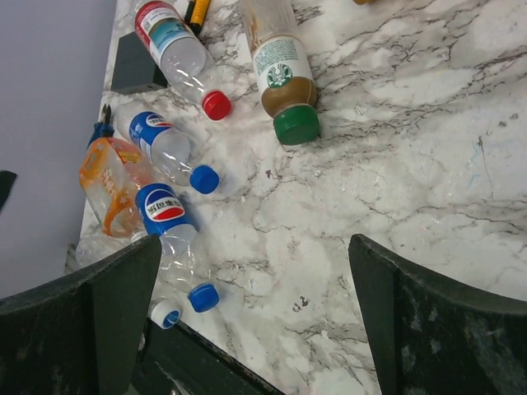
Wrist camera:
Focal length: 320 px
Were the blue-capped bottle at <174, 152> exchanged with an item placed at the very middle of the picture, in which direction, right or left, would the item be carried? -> left
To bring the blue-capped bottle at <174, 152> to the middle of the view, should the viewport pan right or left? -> left
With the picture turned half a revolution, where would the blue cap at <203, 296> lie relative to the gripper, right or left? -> right
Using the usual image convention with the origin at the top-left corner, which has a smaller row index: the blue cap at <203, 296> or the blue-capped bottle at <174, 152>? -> the blue-capped bottle
